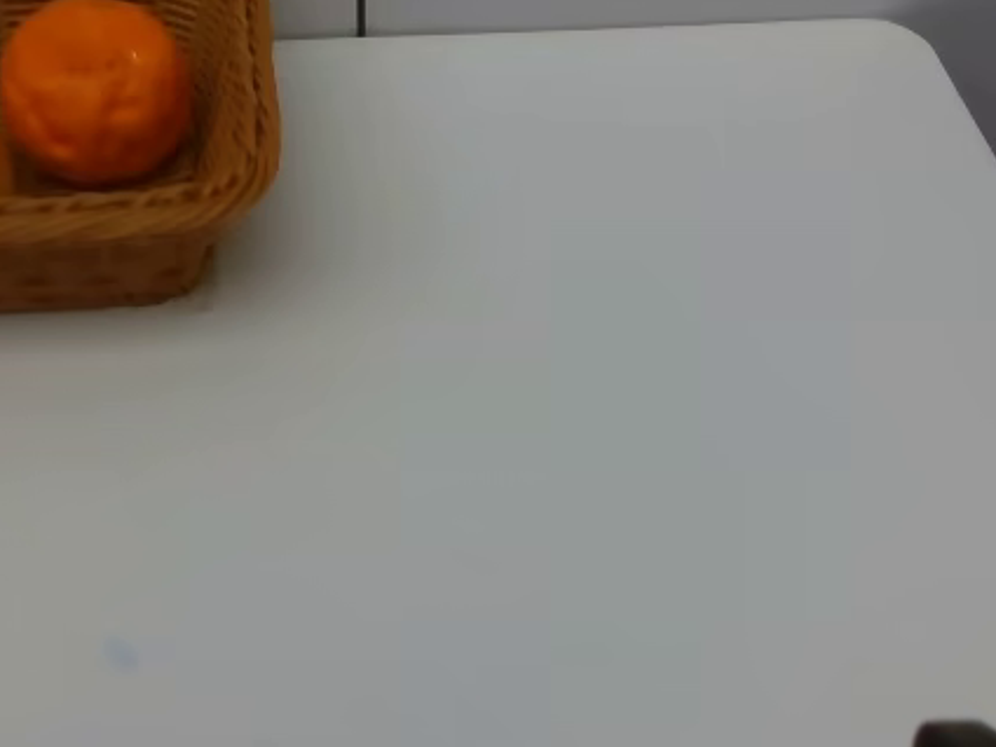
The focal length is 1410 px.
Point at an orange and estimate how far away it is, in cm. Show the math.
Pixel: (97, 76)
Edge pixels: (1, 90), (190, 90)
Apparent size = 190 - 1 = 189 px
Actual size ~ 7.2 cm
Distance = focal length * actual size / apparent size = 1410 * 7.2 / 189 = 53.7 cm
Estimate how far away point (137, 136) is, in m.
0.542
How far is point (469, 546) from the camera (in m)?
0.468
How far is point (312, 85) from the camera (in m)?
0.649
